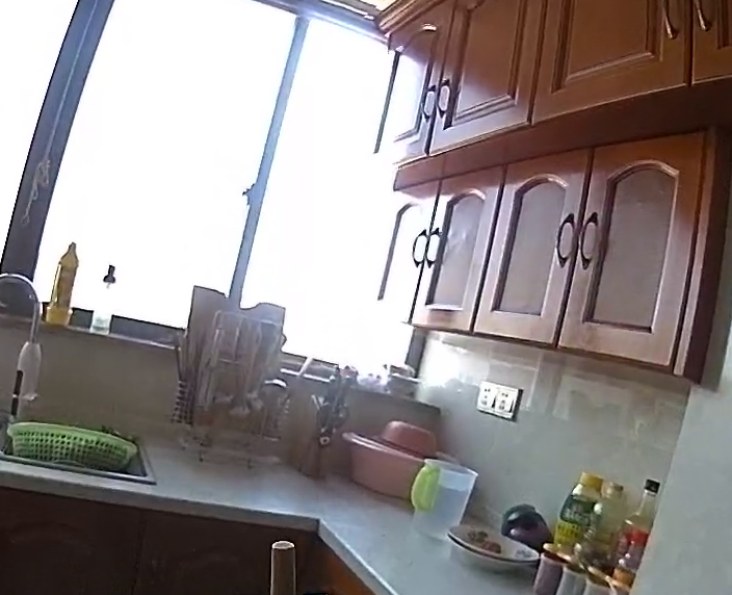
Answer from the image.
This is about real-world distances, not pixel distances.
The spot at pixel x=518, y=171 lies at a distance from the spot at pixel x=285, y=150 of about 0.87m.
The spot at pixel x=166, y=62 lies at a distance from the spot at pixel x=232, y=535 of about 1.46m.
The spot at pixel x=567, y=389 lies at a distance from the spot at pixel x=113, y=552 of about 1.11m.
Out of the spot at pixel x=166, y=62 and the spot at pixel x=113, y=552, the one further from the camera is the spot at pixel x=166, y=62.
The estimated depth of the spot at pixel x=232, y=535 from the camera is 1.21m.
Relative to the camera, the spot at pixel x=285, y=150 sits at a depth of 2.05m.
Out of the spot at pixel x=518, y=171 and the spot at pixel x=206, y=565, the one further from the camera is the spot at pixel x=518, y=171.
The estimated depth of the spot at pixel x=567, y=389 from the camera is 1.53m.
